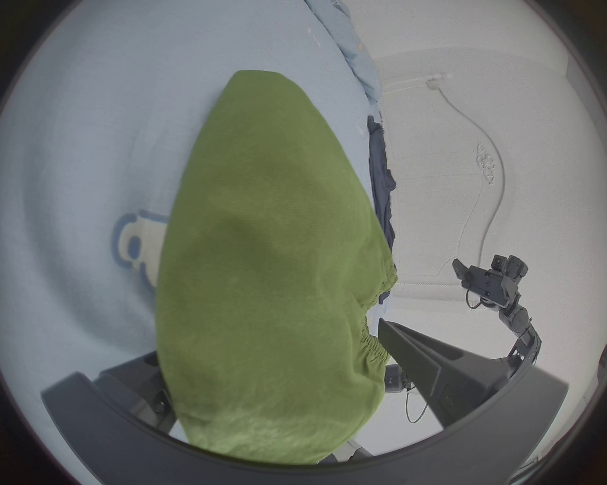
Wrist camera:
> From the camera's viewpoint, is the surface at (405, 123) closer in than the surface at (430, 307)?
no
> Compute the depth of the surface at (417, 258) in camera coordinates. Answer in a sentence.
The distance between the lens and the surface at (417, 258) is 27.8 inches.
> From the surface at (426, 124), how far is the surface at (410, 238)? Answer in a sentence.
The distance from the surface at (426, 124) to the surface at (410, 238) is 26.7 inches.
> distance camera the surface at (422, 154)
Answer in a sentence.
The depth of the surface at (422, 154) is 27.3 inches.
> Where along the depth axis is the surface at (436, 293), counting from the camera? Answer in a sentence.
Along the camera's viewing axis, the surface at (436, 293) is 24.9 inches out.
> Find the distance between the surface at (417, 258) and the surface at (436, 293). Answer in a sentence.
A straight line from the surface at (417, 258) to the surface at (436, 293) would be 7.8 inches long.
